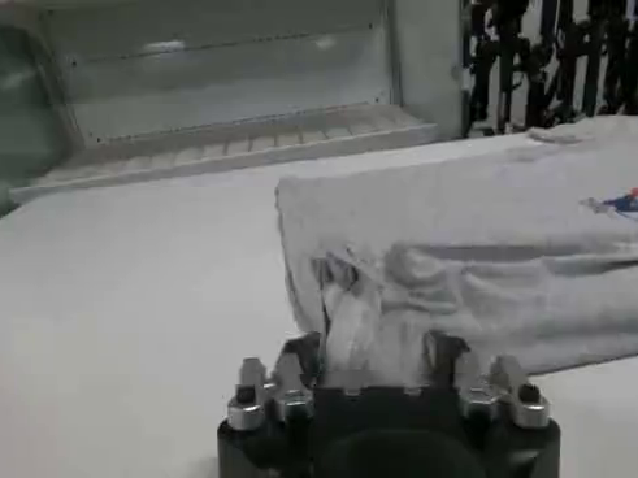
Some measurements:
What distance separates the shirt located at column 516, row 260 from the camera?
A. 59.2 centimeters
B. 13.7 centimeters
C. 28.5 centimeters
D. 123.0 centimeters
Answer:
C
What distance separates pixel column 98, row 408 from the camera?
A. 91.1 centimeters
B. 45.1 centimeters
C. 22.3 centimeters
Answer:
C
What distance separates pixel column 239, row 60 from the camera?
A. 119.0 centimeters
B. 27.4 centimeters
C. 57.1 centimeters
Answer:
A
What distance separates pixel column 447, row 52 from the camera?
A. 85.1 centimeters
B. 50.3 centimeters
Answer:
A
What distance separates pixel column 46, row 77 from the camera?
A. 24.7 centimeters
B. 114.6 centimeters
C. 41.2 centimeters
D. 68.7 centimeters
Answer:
B
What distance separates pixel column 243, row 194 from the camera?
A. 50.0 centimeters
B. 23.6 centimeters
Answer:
A
